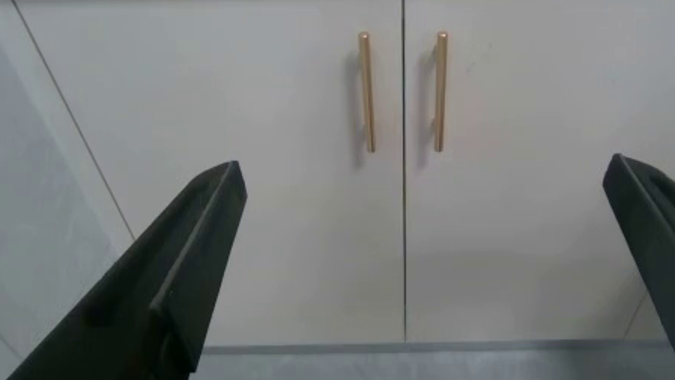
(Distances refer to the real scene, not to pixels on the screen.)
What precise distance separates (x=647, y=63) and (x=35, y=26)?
62.7 cm

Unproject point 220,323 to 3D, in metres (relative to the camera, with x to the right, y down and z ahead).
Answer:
(-0.193, 0.223, 0.822)

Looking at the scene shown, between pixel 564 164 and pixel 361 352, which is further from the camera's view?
pixel 361 352

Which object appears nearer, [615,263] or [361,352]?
[615,263]

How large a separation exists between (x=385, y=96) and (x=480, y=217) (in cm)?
22.0

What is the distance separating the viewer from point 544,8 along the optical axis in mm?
452

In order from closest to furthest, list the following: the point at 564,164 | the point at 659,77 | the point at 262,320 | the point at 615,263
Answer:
the point at 659,77
the point at 564,164
the point at 615,263
the point at 262,320

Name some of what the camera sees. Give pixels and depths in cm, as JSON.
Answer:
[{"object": "cabinet doors", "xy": [409, 144], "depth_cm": 56.8}]

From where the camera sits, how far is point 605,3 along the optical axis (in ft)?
1.452

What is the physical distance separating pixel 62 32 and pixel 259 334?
0.536 m

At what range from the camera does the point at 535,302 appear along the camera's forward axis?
2.437 feet

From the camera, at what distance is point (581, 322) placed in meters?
0.764

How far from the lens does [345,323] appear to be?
2.643 ft

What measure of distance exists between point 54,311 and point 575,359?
849 mm

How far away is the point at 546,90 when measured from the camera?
1.660ft

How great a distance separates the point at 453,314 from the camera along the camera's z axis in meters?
0.775

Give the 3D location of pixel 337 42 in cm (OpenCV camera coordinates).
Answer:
(0.1, -14.9, 49.5)

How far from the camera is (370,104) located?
51.2 centimetres
